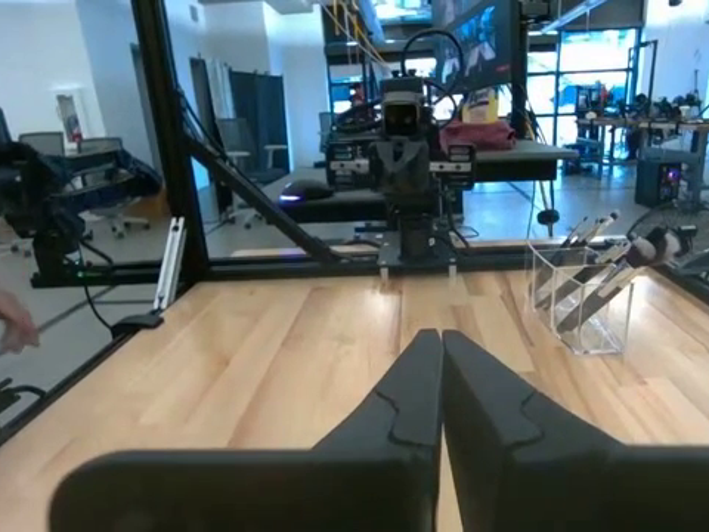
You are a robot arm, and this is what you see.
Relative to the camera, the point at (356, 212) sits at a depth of 43.3 inches.
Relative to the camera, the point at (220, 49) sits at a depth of 188.6 inches.
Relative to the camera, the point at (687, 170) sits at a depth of 149.9 inches.
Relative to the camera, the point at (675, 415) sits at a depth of 14.7 inches.
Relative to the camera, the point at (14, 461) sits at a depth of 15.9 inches.
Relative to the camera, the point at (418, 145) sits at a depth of 21.9 inches.
